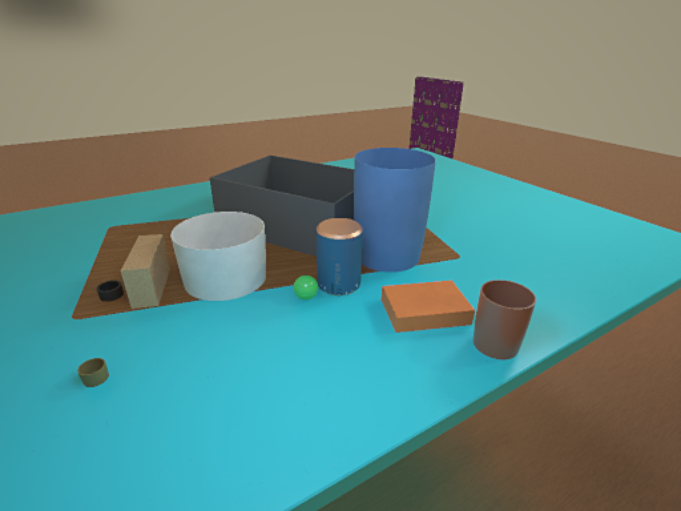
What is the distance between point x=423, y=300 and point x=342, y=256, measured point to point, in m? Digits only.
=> 0.140
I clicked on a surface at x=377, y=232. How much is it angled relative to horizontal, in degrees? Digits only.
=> 87
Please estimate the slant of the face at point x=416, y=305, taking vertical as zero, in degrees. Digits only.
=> 90
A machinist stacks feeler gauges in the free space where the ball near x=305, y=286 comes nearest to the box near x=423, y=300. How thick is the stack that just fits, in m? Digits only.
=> 0.102
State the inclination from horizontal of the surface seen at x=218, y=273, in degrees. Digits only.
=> 87
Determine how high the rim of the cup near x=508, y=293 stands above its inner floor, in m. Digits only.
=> 0.081
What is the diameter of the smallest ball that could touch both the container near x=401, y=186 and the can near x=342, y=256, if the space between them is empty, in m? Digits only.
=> 0.035
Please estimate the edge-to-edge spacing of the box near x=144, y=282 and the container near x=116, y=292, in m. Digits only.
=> 0.022
